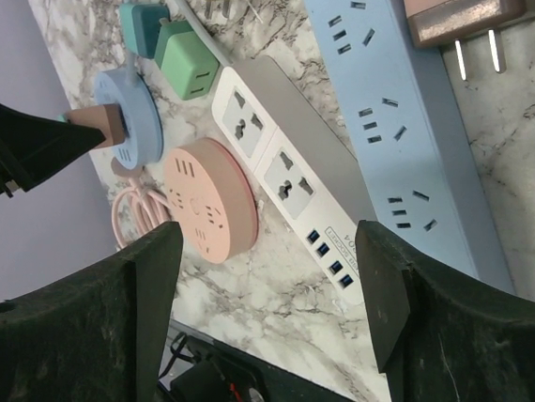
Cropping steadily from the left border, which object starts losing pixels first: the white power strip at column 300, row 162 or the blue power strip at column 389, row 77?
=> the white power strip
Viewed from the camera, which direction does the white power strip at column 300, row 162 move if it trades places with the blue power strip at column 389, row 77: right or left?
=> right
